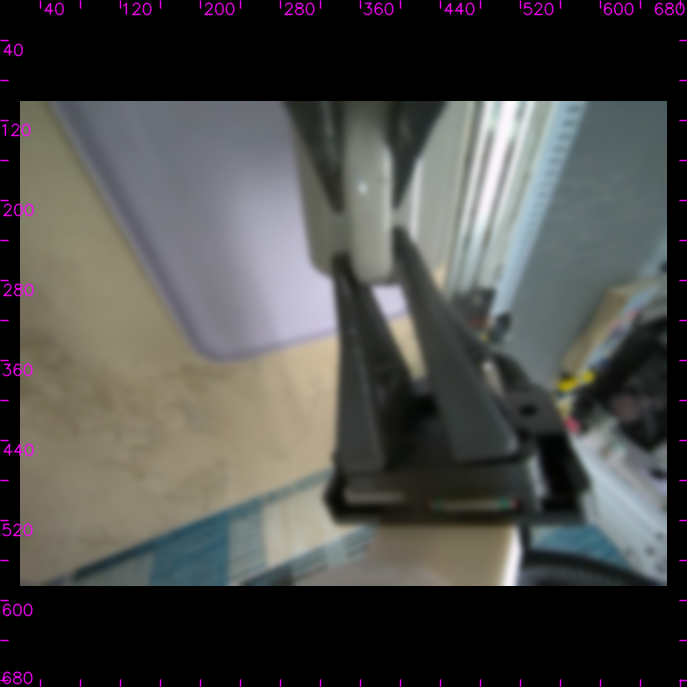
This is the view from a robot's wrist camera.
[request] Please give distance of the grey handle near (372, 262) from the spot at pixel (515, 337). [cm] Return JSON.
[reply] {"value_cm": 50.9}
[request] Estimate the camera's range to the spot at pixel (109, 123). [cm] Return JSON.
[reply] {"value_cm": 19.2}
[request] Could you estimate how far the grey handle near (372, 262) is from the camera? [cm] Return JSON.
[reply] {"value_cm": 9.4}
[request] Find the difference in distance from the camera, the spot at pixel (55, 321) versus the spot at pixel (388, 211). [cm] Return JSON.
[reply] {"value_cm": 17.5}
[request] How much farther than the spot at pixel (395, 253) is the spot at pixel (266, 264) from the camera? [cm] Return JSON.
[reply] {"value_cm": 17.6}
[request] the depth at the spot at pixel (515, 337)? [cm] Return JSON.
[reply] {"value_cm": 49.1}
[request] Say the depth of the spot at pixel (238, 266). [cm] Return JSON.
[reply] {"value_cm": 26.9}
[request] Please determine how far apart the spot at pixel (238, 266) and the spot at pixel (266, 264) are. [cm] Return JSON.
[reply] {"value_cm": 2.5}
